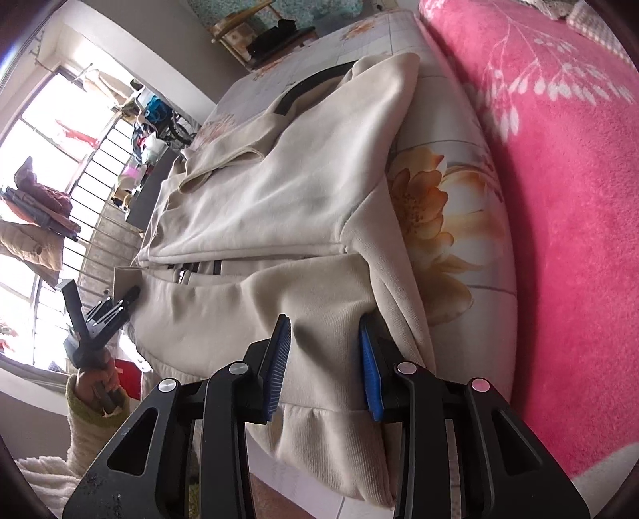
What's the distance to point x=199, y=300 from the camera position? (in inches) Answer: 8.3 inches
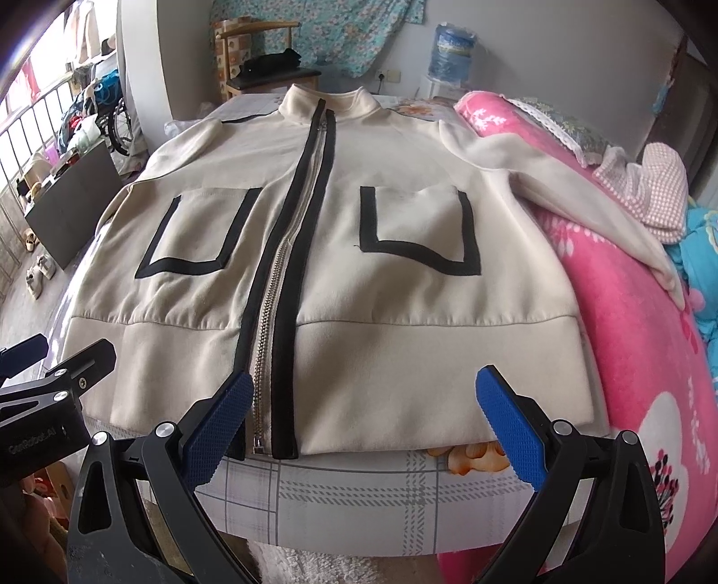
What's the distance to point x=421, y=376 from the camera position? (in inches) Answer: 6.7 inches
